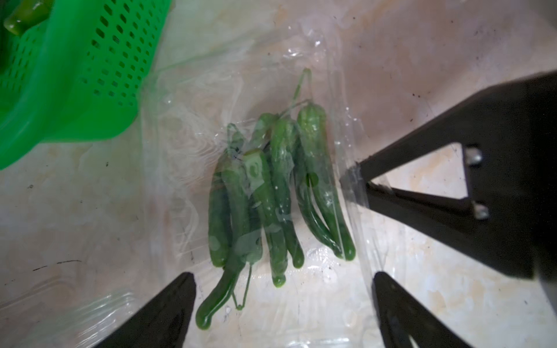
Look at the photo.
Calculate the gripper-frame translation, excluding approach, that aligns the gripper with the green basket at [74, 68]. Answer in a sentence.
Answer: You point straight at the green basket at [74, 68] after moving 11.7 cm to the left and 8.7 cm up.
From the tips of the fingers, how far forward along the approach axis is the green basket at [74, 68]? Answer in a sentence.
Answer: The green basket at [74, 68] lies ahead of the gripper tips, along the gripper axis, by 6.1 cm.
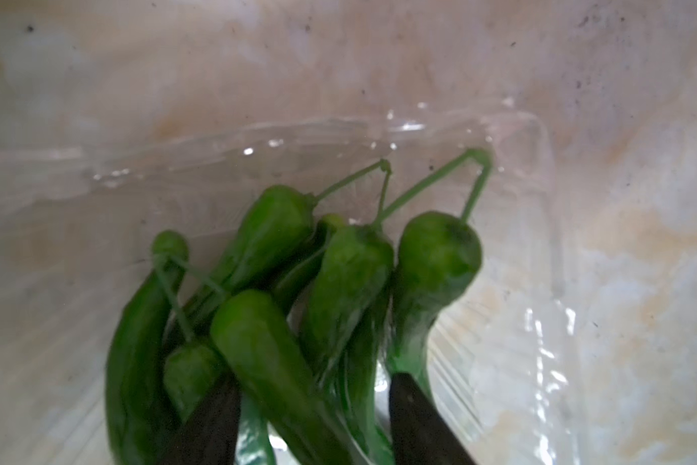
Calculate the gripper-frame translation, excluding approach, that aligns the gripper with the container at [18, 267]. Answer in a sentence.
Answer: You point straight at the container at [18, 267] after moving 9.7 cm to the left and 1.8 cm up.
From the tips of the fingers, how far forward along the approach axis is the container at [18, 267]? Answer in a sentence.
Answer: The container at [18, 267] lies ahead of the gripper tips, along the gripper axis, by 2.9 cm.
